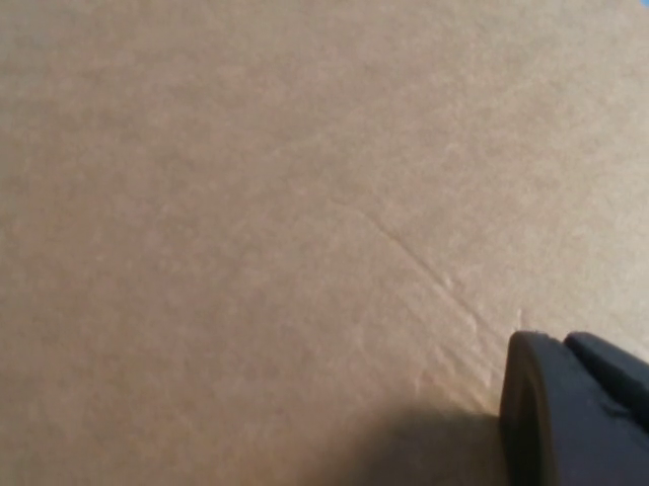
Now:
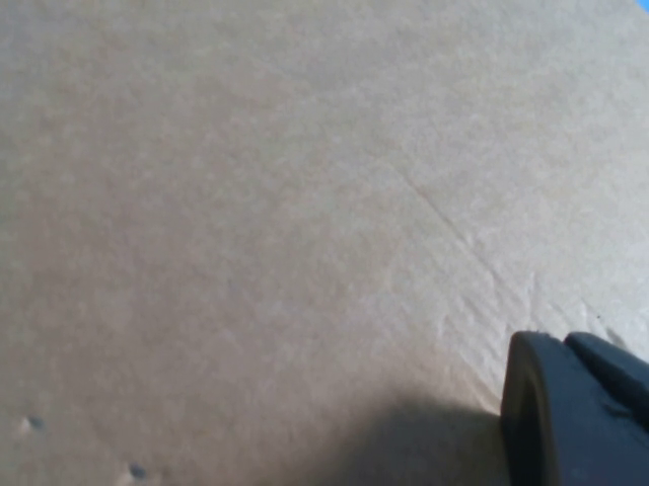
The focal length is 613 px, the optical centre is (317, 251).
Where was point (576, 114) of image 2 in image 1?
[564, 128]
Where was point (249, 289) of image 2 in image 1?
[209, 367]
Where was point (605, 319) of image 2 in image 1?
hidden
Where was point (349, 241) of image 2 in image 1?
[316, 301]
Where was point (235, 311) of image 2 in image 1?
[194, 394]
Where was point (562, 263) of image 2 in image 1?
[552, 295]
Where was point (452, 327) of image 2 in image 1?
[431, 382]
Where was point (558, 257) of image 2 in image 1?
[548, 289]
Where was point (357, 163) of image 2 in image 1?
[323, 215]
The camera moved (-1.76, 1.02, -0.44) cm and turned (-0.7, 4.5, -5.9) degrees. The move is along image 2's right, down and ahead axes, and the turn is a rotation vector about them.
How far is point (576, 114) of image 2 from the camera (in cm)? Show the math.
Same point in image 1: (564, 128)
Lens distortion: small
With the camera's turn undone = (564, 128) rotated by (0.7, -4.5, 5.9) degrees = (521, 147)
Disparity in x = 521 - 576 = -55 px
Pixels from centre = 521 - 317 = 204 px
Depth = (focal length × move right - pixels from centre × move ahead) / disparity = (613 × (-1.76) - 204 × (-0.44)) / (-55) = (-1078.88 - (-89.76)) / (-55) = -989.12 / (-55) = 18.0 cm
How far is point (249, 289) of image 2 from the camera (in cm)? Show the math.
Same point in image 1: (209, 367)
Lens distortion: small
With the camera's turn undone = (209, 367) rotated by (0.7, -4.5, 5.9) degrees = (148, 347)
Disparity in x = 148 - 249 = -101 px
Pixels from centre = 148 - 317 = -169 px
Depth = (focal length × move right - pixels from centre × move ahead) / disparity = (613 × (-1.76) - (-169) × (-0.44)) / (-101) = (-1078.88 - 74.36) / (-101) = -1153.24 / (-101) = 11.4 cm
